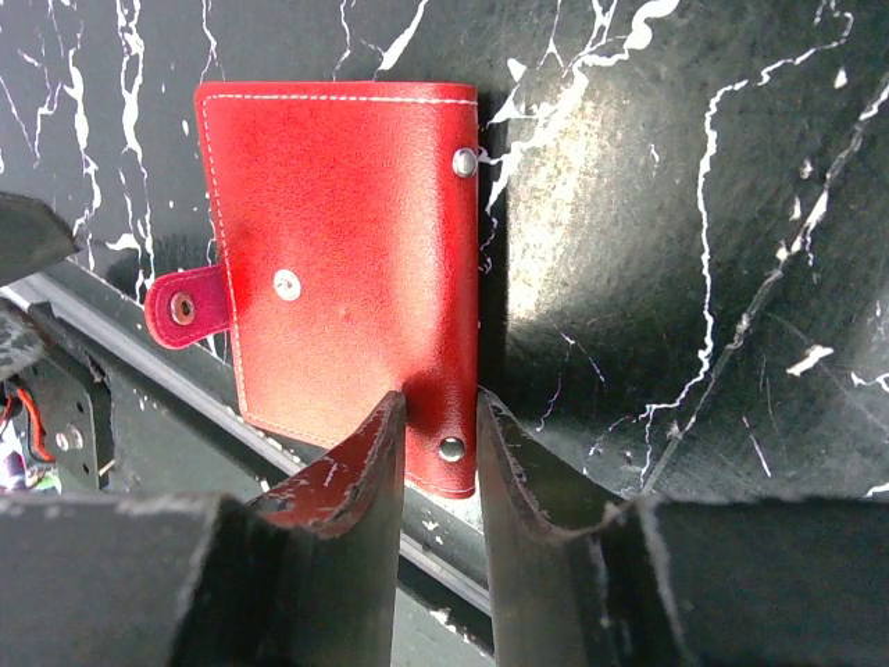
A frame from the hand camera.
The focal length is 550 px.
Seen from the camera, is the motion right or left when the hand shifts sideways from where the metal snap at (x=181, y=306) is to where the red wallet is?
right
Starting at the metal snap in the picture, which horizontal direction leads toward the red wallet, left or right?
right
